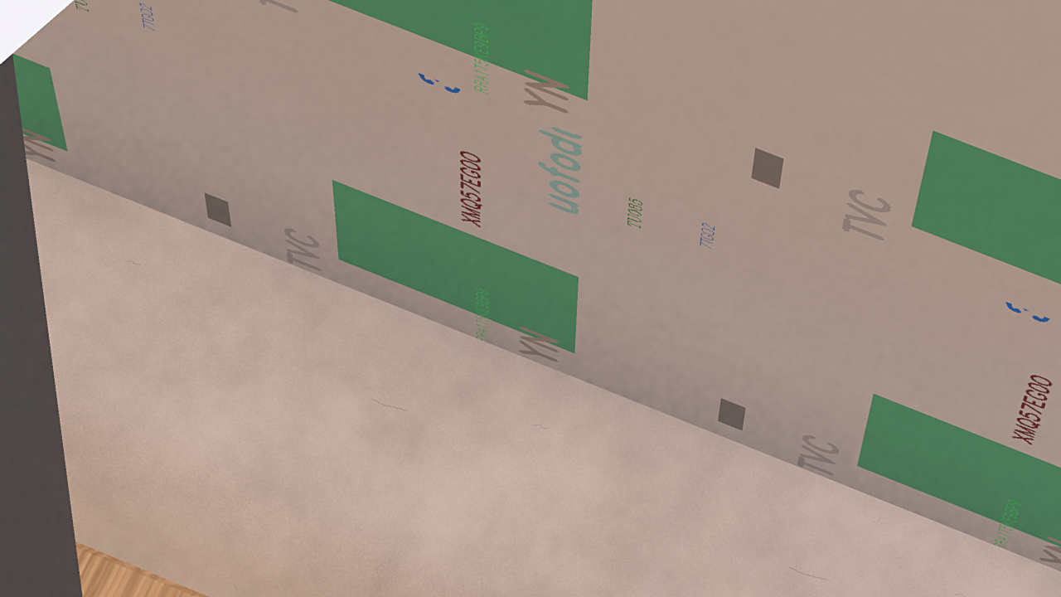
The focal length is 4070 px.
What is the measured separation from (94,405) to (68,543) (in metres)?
1.166

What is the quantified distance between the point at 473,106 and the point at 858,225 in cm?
15.8

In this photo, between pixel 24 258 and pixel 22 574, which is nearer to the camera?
pixel 24 258

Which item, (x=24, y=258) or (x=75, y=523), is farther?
(x=75, y=523)

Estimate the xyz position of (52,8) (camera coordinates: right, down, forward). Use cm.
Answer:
(-4.5, -2.7, 38.4)

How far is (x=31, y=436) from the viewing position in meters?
0.530

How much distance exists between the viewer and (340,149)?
164.3 centimetres

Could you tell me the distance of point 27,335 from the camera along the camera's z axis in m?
0.511

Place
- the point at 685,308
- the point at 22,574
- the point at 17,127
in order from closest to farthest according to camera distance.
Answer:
the point at 17,127 → the point at 22,574 → the point at 685,308

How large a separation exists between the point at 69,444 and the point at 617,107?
0.353 metres

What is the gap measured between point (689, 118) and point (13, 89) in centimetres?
103.0

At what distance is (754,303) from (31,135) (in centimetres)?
35.2

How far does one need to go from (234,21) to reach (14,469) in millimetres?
1061

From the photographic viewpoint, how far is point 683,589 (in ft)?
5.622

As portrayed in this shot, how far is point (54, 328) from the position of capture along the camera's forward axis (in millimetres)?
1759

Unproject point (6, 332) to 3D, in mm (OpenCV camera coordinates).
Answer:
(-64, 4, 494)

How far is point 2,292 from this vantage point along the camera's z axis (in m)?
0.485

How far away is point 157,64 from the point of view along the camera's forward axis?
164.3 centimetres

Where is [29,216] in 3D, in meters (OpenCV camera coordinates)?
(-0.061, -0.010, 0.494)

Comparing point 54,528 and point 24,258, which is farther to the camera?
point 54,528

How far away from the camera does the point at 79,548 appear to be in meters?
1.010

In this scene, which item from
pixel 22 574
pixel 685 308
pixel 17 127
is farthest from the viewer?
pixel 685 308

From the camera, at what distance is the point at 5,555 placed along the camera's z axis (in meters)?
0.543
